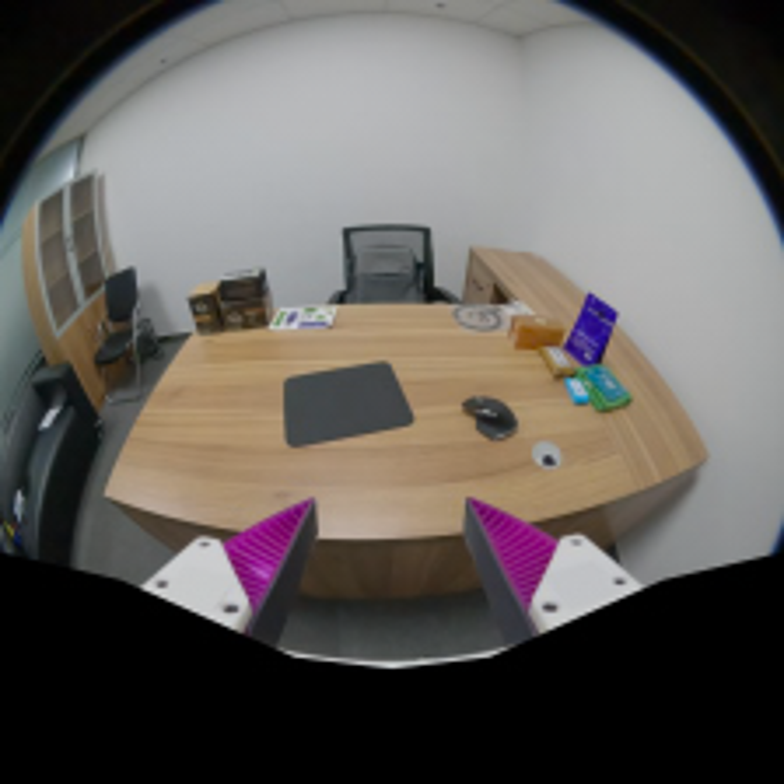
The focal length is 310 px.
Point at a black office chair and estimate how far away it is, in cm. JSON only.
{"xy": [383, 267], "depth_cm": 127.8}
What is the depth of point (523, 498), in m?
0.480
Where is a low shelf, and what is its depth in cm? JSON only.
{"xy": [236, 306], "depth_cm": 80.5}
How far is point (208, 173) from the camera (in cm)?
131.6
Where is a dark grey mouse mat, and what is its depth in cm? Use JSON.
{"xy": [341, 407], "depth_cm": 63.1}
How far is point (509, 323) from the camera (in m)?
0.920
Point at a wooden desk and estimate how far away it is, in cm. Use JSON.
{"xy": [246, 449], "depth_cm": 54.3}
